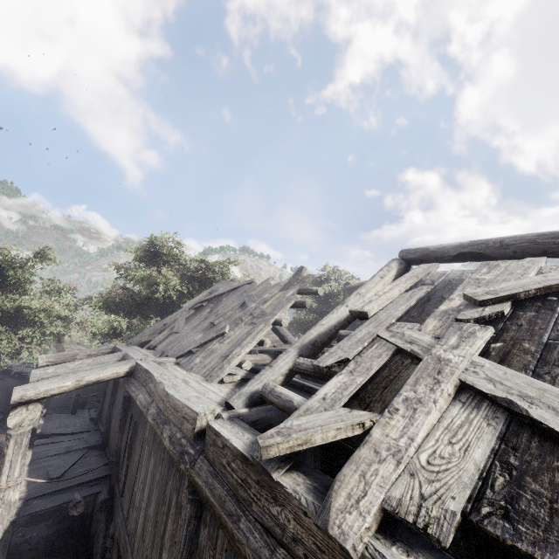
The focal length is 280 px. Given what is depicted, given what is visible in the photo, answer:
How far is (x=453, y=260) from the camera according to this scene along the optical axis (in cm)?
594

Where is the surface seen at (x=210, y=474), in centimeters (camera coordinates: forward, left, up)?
(321, 80, -224)

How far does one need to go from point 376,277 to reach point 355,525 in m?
5.13

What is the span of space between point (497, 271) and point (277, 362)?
3744 mm

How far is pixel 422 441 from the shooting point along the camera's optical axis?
2.10 metres

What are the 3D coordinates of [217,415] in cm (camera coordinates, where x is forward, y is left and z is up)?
(379, 83, -184)

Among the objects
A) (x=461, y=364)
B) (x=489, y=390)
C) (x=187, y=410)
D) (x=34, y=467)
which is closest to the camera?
(x=489, y=390)

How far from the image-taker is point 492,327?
9.73 ft

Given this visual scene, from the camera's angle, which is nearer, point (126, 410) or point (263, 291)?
point (126, 410)

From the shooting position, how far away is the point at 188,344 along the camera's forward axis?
8727 millimetres

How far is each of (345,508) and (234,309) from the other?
7798 millimetres

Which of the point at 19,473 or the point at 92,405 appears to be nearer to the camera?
the point at 19,473

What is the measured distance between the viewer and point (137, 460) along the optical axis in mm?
5781

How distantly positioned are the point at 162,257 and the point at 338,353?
53.7ft

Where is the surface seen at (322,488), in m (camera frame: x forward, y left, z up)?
(2.20, -0.34, -1.65)

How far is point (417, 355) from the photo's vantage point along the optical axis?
299cm

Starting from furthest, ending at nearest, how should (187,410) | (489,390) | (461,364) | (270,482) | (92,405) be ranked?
1. (92,405)
2. (187,410)
3. (461,364)
4. (270,482)
5. (489,390)

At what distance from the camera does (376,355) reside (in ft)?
10.8

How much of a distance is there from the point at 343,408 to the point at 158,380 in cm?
447

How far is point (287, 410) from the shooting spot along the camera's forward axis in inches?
122

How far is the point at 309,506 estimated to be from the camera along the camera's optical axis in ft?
6.63

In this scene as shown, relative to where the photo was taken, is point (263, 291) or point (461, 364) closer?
point (461, 364)

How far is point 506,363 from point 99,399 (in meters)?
29.4
